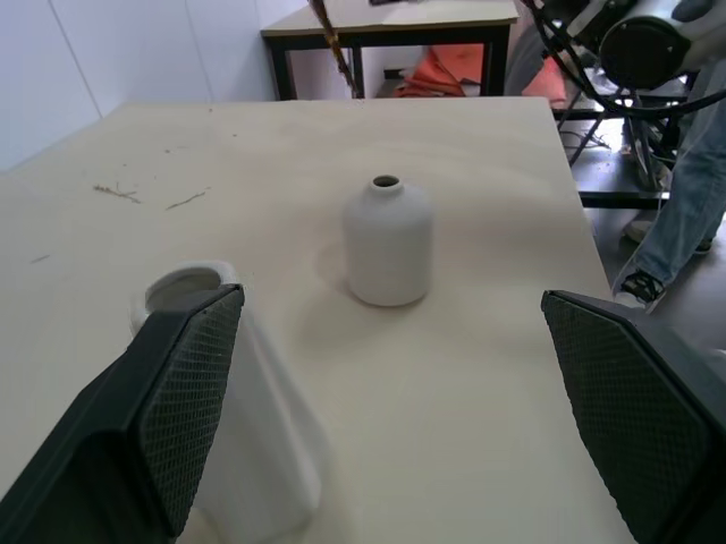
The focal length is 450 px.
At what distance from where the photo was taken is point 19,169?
64.1cm

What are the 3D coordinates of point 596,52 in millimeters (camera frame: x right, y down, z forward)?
(181, -173, 343)

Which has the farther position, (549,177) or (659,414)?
(549,177)

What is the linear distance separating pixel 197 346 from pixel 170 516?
26mm

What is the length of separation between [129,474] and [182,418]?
12mm

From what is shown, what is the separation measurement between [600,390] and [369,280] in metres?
0.251

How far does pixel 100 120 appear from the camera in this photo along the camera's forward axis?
798mm

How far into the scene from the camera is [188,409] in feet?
0.236

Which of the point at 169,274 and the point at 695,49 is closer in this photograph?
the point at 169,274

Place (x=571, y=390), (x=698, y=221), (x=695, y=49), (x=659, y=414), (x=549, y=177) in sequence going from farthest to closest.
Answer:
1. (x=698, y=221)
2. (x=549, y=177)
3. (x=695, y=49)
4. (x=571, y=390)
5. (x=659, y=414)

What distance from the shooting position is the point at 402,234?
30.2 cm

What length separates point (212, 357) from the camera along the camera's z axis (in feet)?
0.278

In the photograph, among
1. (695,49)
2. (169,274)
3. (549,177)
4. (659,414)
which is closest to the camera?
(659,414)

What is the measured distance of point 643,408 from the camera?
6.8 centimetres

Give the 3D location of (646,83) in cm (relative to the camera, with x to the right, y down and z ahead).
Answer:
(20.6, -14.0, 32.2)

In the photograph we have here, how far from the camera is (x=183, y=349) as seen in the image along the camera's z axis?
0.232 feet

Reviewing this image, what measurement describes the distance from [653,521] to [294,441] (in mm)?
161

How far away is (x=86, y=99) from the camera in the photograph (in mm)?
782

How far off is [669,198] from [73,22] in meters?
1.429

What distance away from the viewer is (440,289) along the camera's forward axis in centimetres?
35.2

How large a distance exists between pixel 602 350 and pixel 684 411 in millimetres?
20

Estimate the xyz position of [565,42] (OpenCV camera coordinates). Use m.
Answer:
(0.164, -0.189, 0.359)

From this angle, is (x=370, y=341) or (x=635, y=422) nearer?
(x=635, y=422)
